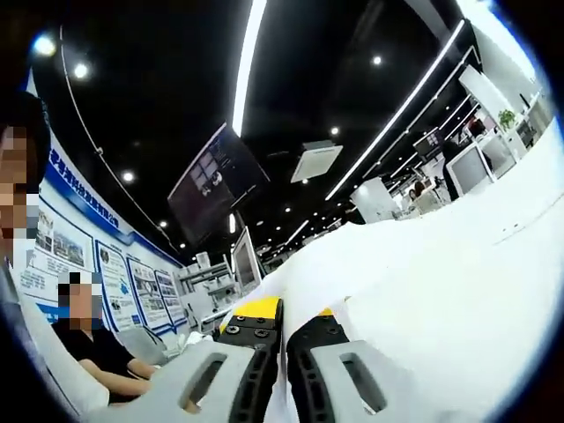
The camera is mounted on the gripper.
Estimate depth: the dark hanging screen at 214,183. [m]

0.81

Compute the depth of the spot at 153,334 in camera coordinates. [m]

1.47

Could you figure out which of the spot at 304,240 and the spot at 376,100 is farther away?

spot at 304,240

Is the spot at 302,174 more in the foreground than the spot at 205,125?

no

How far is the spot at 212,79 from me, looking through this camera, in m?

1.62

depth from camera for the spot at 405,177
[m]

5.65

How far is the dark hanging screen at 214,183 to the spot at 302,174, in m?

3.03

